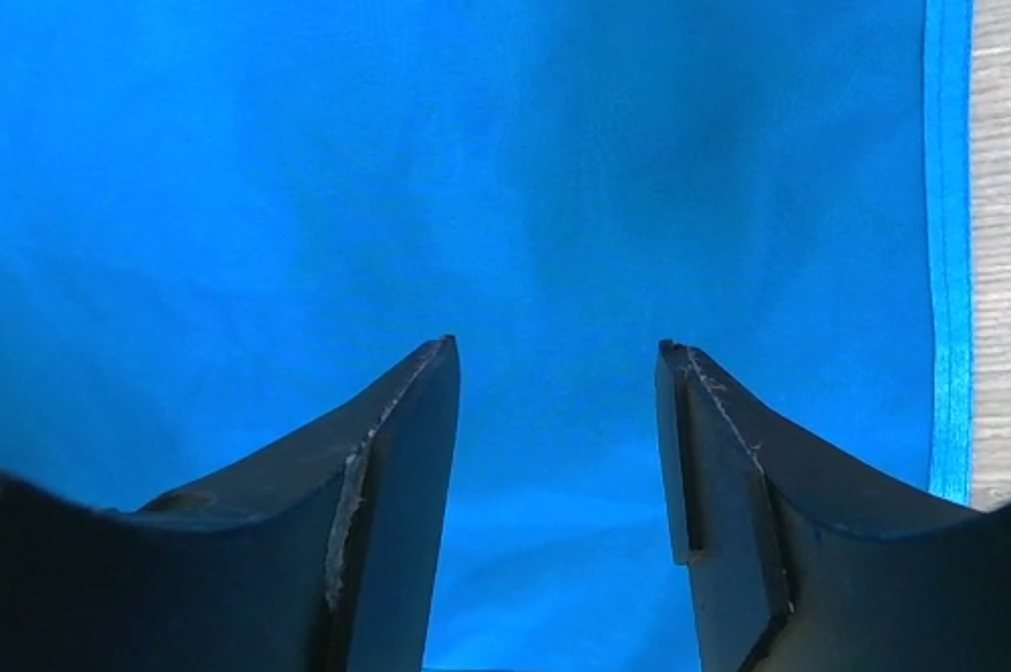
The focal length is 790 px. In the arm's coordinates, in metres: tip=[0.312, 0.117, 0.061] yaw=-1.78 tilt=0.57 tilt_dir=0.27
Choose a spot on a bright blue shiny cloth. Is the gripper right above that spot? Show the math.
Bright blue shiny cloth: at (317, 81)
Spot straight below the gripper: (618, 275)
Gap right in the picture ≈ -0.077 m
Gap up in the picture ≈ 0.043 m
Picture right, in the arm's axes = (cos(yaw), sin(yaw)) = (cos(-1.78), sin(-1.78)) = (-0.208, -0.978)
Picture up, in the arm's axes = (-sin(yaw), cos(yaw)) = (0.978, -0.208)
Move = gap right × picture right + gap up × picture up = -0.077 × (-0.208, -0.978) + 0.043 × (0.978, -0.208) = (0.058, 0.066) m
Goal = tip + move = (0.312, 0.117) + (0.058, 0.066) = (0.370, 0.183) m
Distance to move = √(0.058² + 0.066²) = 0.088 m
Lined up (within 0.02 m)? 0.088 ≥ 0.02, so no
